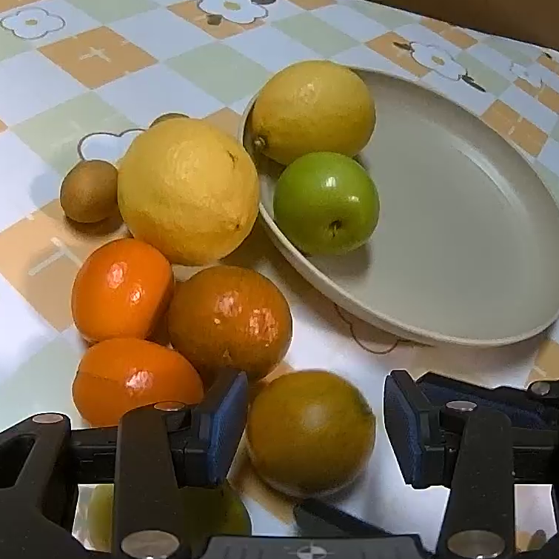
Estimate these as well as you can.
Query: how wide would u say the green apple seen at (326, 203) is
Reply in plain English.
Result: Best guess: 4.6 cm.
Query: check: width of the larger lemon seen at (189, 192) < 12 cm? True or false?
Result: true
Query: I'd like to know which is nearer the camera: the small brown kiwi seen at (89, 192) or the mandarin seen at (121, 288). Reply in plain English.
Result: The mandarin sits closer.
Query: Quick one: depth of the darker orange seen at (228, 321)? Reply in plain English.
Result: The darker orange seen at (228, 321) sits about 18.3 cm away.
